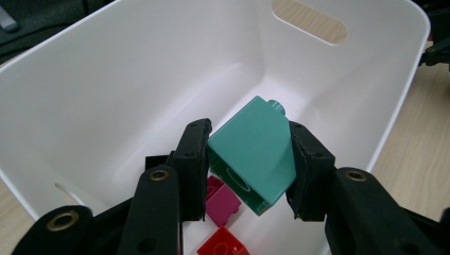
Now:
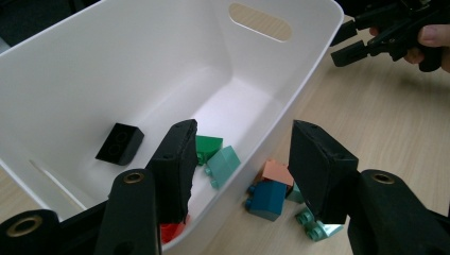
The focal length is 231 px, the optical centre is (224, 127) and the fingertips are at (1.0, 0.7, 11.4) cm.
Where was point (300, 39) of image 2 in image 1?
[357, 44]
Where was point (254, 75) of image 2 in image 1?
[290, 77]
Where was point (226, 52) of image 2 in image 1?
[260, 50]
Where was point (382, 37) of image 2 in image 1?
[443, 46]
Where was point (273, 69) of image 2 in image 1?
[315, 73]
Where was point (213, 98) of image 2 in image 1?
[242, 100]
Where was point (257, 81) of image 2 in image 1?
[293, 83]
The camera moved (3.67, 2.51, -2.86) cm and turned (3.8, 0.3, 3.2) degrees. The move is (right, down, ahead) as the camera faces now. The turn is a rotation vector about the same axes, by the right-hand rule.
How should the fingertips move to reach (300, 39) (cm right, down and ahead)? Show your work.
In image 1: (357, 44)
Lens distortion: small
With the camera's turn undone = (357, 44) rotated by (-3.8, -0.3, -3.2) degrees = (348, 54)
Shift in x = 348 - 300 = 48 px
Pixels from centre = 348 - 224 = 124 px
Depth = (focal length * move right - pixels from centre * move ahead) / shift = (231 * 3.67 - 124 * (-2.86)) / 48 = (847.77 - (-354.64)) / 48 = 1202.41 / 48 = 25.1 cm
Right of the camera = (x - centre x) * depth / focal length = (300 - 224) * 25.1 / 231 = 8.3 cm
Down from the camera = (y - centre y) * depth / focal length = (39 - 127) * 25.1 / 231 = -9.6 cm
Offset = (right, down, depth) - fingertips = (8.3, -9.6, 25.1) - (1.0, 0.7, 11.4) = (7.3, -10.3, 13.7) cm
Between the fingers? no
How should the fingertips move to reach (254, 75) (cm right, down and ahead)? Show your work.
In image 1: (290, 77)
Lens distortion: small
With the camera's turn undone = (290, 77) rotated by (-3.8, -0.3, -3.2) degrees = (285, 89)
Shift in x = 285 - 254 = 31 px
Pixels from centre = 285 - 224 = 61 px
Depth = (focal length * move right - pixels from centre * move ahead) / shift = (231 * 3.67 - 61 * (-2.86)) / 31 = (847.77 - (-174.46)) / 31 = 1022.23 / 31 = 33.0 cm
Right of the camera = (x - centre x) * depth / focal length = (254 - 224) * 33.0 / 231 = 4.3 cm
Down from the camera = (y - centre y) * depth / focal length = (75 - 127) * 33.0 / 231 = -7.4 cm
Offset = (right, down, depth) - fingertips = (4.3, -7.4, 33.0) - (1.0, 0.7, 11.4) = (3.3, -8.1, 21.6) cm
Between the fingers? no
